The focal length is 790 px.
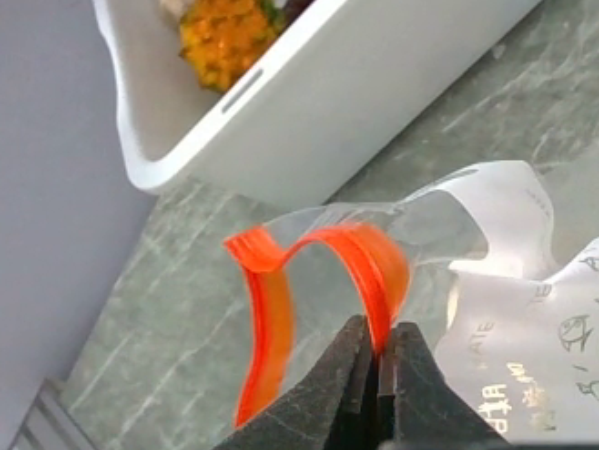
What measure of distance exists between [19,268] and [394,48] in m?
0.45

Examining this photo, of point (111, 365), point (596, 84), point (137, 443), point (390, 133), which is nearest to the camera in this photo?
point (596, 84)

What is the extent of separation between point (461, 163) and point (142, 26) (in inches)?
12.27

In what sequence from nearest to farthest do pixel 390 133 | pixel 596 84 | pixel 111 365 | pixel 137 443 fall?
pixel 596 84, pixel 390 133, pixel 137 443, pixel 111 365

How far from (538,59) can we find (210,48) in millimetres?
255

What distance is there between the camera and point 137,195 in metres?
0.82

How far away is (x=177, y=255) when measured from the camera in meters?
0.74

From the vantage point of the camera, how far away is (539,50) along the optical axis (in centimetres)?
52.4

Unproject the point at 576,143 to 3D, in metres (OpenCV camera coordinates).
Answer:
(0.173, -0.052, 0.476)

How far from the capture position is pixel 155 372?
0.70 meters

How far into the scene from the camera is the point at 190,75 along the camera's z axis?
678mm

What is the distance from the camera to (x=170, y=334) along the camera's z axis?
709 mm

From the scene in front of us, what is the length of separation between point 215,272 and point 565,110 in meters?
0.33

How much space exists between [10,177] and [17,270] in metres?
0.09

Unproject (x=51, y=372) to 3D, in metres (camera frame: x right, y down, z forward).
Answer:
(-0.242, 0.147, 0.824)

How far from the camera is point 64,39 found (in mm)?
740

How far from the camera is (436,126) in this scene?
1.860 ft

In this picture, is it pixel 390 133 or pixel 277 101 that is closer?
pixel 277 101

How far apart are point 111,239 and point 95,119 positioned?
122 millimetres

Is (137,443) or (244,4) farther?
(137,443)

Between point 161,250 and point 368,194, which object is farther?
point 161,250

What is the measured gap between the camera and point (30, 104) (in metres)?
0.74

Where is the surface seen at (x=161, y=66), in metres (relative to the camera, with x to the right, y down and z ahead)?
(-0.108, -0.127, 0.658)
